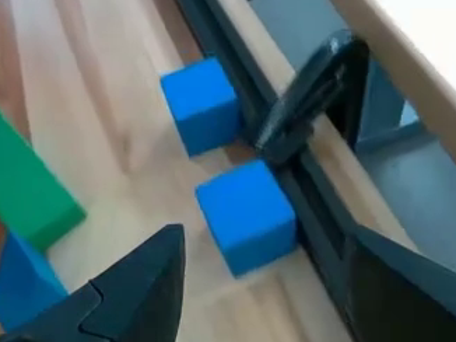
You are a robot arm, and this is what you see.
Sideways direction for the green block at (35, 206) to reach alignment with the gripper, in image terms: right.
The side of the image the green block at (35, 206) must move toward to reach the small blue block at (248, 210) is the right.
